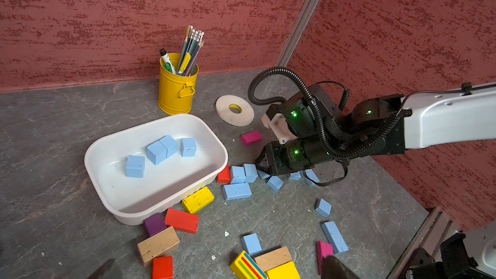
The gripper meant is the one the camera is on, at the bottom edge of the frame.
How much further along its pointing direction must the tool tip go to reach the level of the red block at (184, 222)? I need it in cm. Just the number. 21
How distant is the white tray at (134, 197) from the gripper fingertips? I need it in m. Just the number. 0.33
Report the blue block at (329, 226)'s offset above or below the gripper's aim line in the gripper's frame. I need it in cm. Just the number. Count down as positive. 26
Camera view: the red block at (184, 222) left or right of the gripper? left
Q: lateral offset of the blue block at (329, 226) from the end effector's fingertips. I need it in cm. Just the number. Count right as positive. 24
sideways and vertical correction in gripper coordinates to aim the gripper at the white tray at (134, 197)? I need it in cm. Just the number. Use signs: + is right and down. (-16, 16)
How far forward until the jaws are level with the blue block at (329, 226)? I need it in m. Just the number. 0.27
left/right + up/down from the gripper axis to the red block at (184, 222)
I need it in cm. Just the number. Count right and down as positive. (-7, 19)
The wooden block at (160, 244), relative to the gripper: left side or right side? left
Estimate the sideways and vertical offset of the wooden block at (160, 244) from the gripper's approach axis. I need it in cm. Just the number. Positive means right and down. (-10, 18)
